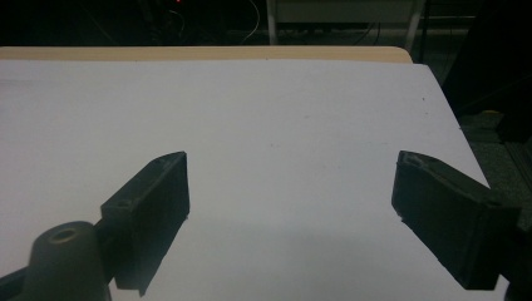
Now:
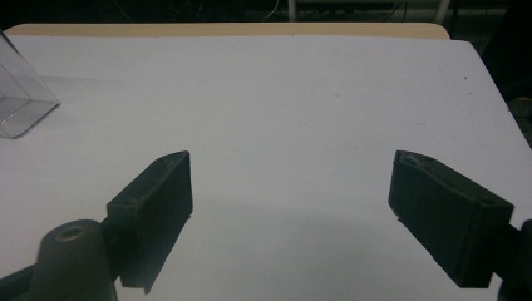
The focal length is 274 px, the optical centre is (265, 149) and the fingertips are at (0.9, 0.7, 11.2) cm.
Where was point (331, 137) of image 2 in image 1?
[302, 156]
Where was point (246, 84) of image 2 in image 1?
[223, 106]
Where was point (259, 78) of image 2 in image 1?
[235, 100]
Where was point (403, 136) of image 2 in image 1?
[367, 154]
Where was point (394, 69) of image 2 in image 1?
[361, 91]
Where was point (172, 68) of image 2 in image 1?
[152, 91]
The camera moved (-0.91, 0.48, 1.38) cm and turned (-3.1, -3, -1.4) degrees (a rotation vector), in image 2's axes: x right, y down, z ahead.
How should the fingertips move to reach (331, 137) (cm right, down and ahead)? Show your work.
In image 1: (302, 156)
Lens distortion: small
Corrected for the turn = (302, 156) rotated by (3.1, 3, 1.4) degrees = (317, 142)
Shift in x = 317 - 331 = -14 px
Pixels from centre = 317 - 265 = 52 px
Depth = (focal length × move right - pixels from centre × move ahead) / shift = (274 × (-0.91) - 52 × 1.38) / (-14) = (-249.34 - 71.76) / (-14) = -321.1 / (-14) = 22.9 cm
Right of the camera = (x - centre x) × depth / focal length = (331 - 265) × 22.9 / 274 = 5.5 cm
Down from the camera = (y - centre y) × depth / focal length = (137 - 149) × 22.9 / 274 = -1.0 cm
Offset = (right, down, depth) - fingertips = (5.5, -1.0, 22.9) - (0.9, 0.7, 11.2) = (4.6, -1.7, 11.7) cm
Between the fingers? no
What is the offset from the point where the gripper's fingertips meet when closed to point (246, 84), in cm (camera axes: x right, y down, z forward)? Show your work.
In image 1: (223, 106)
Lens distortion: small
Corrected for the turn = (223, 106) rotated by (3.1, 3, 1.4) degrees = (238, 90)
Shift in x = 238 - 246 = -8 px, too small to triangulate
Depth ≈ 28.8 cm
Right of the camera = (x - centre x) × depth / focal length = (246 - 265) × 28.8 / 274 = -2.0 cm
Down from the camera = (y - centre y) × depth / focal length = (84 - 149) × 28.8 / 274 = -6.8 cm
Offset = (right, down, depth) - fingertips = (-2.0, -6.8, 28.8) - (0.9, 0.7, 11.2) = (-2.9, -7.5, 17.6) cm
Between the fingers? no
